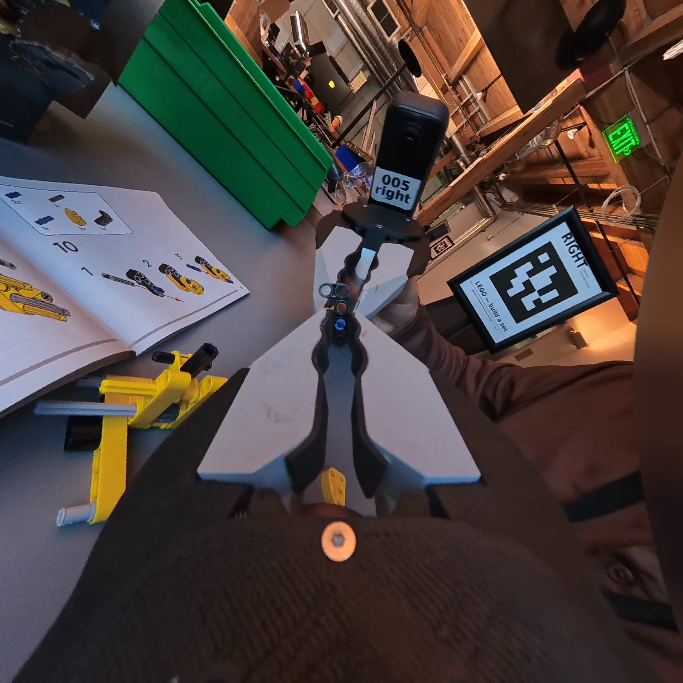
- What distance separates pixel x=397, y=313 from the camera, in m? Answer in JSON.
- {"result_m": 0.299}
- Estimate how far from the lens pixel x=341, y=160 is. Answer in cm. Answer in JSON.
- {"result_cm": 232.8}
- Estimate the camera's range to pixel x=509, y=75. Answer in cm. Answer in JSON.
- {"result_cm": 299.4}
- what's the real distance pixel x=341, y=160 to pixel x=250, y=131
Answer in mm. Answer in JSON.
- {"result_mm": 2390}
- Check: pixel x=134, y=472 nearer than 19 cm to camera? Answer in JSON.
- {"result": true}
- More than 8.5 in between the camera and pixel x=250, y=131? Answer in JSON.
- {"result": true}
